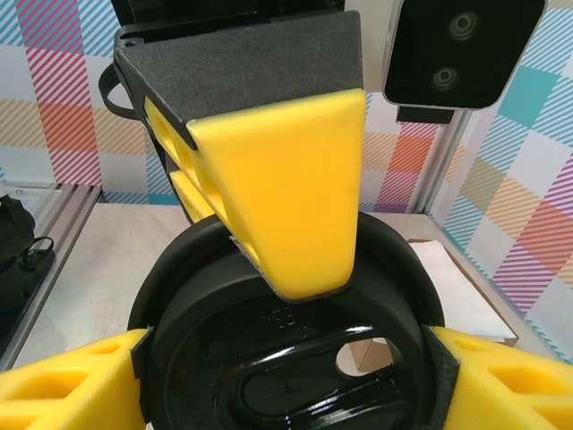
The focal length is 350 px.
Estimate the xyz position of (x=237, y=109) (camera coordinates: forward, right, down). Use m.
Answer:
(0.064, -0.008, -0.019)

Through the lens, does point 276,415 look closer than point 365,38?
Yes

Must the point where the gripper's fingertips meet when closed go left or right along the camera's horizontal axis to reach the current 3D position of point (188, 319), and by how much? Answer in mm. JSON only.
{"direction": "left", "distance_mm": 22}

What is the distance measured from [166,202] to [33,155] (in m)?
0.255

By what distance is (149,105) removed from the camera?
7.9cm

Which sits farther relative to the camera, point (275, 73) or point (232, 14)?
point (232, 14)

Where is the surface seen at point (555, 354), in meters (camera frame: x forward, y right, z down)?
(0.529, 0.414, 0.209)

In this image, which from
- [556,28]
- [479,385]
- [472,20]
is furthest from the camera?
[556,28]

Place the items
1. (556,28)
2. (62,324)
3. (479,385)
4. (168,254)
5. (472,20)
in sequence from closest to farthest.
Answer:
(479,385) < (168,254) < (472,20) < (62,324) < (556,28)

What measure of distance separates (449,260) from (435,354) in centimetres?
54.1

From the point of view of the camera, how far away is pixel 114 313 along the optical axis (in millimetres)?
456

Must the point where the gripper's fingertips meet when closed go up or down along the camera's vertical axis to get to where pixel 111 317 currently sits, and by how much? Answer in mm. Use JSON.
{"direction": "down", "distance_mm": 95}

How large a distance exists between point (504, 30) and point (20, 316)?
53.1 centimetres

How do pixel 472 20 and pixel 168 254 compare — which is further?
pixel 472 20

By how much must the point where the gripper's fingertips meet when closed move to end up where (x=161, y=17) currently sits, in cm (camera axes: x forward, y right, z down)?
(0.6, -3.6, -9.2)

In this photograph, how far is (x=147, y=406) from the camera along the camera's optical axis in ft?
0.278

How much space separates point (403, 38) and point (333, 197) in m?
0.079

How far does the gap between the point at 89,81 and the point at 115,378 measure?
0.656 meters

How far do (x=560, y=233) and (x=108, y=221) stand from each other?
741mm

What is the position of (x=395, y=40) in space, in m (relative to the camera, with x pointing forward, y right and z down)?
(0.116, 0.038, -0.058)

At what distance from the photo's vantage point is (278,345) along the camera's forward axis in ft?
0.268

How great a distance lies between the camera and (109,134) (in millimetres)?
652

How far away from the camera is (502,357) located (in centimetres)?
7.2

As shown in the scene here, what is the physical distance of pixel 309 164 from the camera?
65 millimetres

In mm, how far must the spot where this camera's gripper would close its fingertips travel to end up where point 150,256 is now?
512

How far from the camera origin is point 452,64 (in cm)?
11.9

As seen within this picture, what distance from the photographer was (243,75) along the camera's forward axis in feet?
0.231
